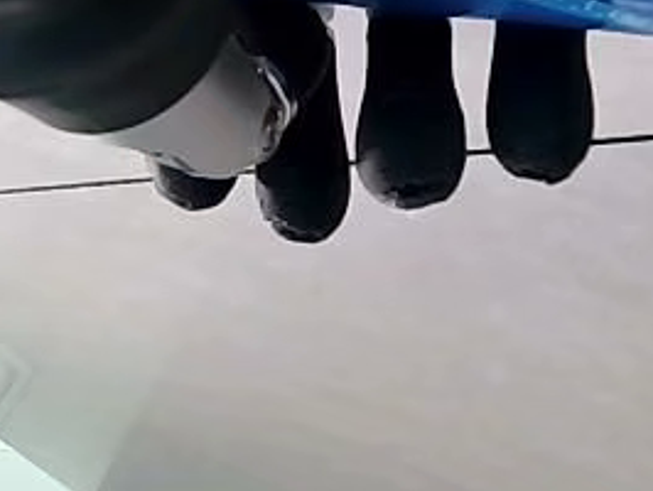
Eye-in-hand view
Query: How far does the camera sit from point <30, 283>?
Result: around 112.4 cm
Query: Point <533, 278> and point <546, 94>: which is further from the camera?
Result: point <533, 278>
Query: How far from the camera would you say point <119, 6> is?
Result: around 6.8 cm
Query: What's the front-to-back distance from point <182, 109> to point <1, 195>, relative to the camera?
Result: around 86.7 cm
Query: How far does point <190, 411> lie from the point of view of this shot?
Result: around 136.3 cm
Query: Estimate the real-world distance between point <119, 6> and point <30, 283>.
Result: around 113.0 cm
